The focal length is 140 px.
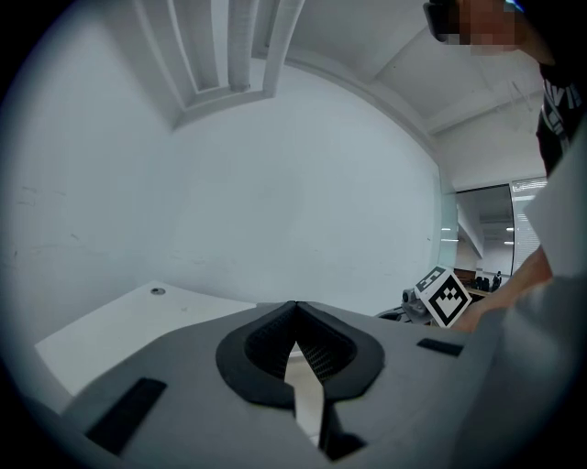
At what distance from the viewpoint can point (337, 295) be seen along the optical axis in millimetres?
816

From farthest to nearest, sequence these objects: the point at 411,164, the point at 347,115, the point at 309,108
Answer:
1. the point at 411,164
2. the point at 347,115
3. the point at 309,108

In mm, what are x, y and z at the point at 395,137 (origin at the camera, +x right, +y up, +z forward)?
(993, 957, 1014)

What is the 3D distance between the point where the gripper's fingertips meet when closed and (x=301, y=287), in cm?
68.4

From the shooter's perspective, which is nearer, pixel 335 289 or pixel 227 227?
pixel 227 227

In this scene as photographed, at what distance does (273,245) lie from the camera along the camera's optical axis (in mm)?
705

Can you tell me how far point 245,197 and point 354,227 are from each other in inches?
26.52

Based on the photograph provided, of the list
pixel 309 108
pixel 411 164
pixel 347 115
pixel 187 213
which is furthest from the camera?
pixel 411 164

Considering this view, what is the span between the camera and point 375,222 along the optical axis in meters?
0.90

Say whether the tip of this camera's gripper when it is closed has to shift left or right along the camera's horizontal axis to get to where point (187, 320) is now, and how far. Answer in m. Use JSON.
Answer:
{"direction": "left", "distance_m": 0.373}

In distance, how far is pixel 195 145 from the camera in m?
0.58

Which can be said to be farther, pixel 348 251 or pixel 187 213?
pixel 348 251

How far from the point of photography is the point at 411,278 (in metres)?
1.05

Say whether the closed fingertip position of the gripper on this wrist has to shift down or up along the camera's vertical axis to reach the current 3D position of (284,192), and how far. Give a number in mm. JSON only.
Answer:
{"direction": "up", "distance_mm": 278}

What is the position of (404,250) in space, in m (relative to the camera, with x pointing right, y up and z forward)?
(0.937, -0.137, 1.004)

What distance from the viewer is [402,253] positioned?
1.00 m

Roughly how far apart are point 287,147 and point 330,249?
25.52 inches

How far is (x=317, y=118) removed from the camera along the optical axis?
2.547 ft

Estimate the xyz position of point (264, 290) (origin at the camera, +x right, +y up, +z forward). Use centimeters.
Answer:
(-16.0, -29.8, 69.2)

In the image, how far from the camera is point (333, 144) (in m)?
0.80

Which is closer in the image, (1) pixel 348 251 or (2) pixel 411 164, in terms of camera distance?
(1) pixel 348 251

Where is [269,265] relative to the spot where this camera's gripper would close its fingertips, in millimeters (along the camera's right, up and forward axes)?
(-141, -106, 589)

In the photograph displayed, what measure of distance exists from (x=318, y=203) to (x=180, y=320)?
0.82 m

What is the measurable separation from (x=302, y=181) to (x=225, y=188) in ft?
1.35

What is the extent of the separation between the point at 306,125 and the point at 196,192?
0.77m

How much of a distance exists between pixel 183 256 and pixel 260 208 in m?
0.46

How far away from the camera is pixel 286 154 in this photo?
0.72 meters
